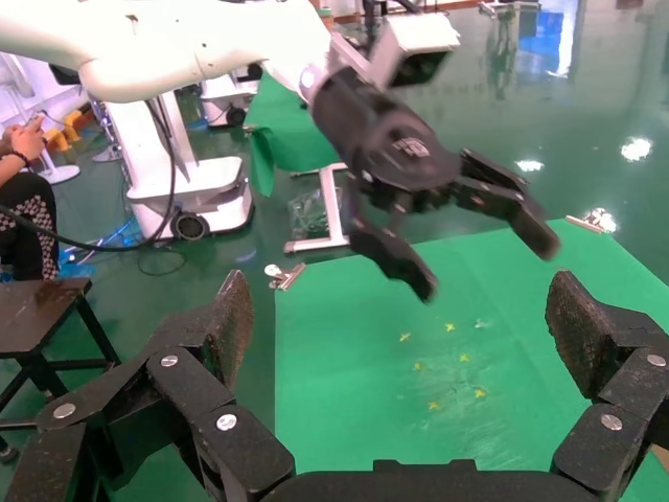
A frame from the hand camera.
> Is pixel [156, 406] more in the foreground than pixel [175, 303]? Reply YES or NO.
YES.
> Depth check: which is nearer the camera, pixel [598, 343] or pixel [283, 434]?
Pixel [598, 343].
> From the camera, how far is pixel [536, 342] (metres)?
0.590 meters.
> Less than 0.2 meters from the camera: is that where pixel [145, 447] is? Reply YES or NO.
YES.
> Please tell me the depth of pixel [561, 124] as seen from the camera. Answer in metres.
2.417 meters.
